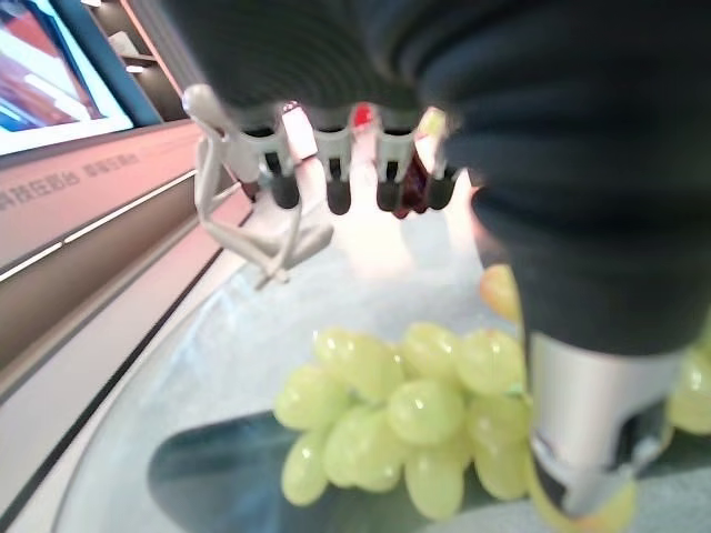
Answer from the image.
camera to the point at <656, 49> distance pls 3.5 cm or so.
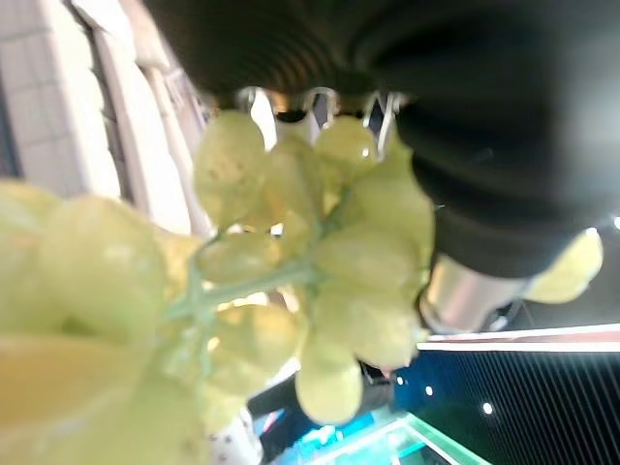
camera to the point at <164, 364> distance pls 8.2 cm or so.
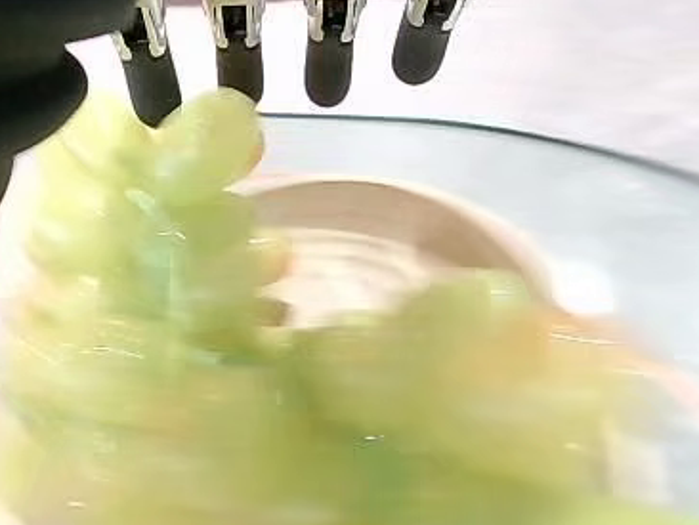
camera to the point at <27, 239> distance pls 16.3 cm or so.
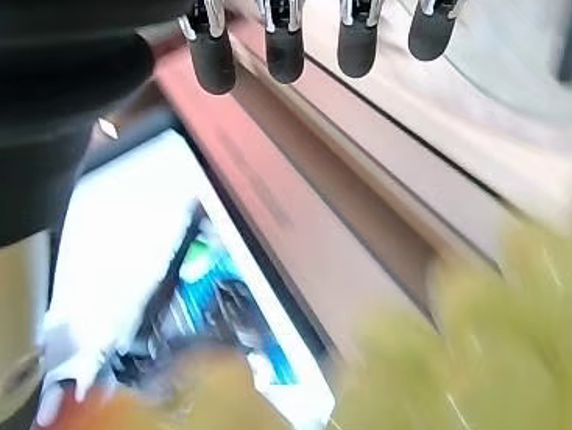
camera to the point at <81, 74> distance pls 5.2 cm or so.
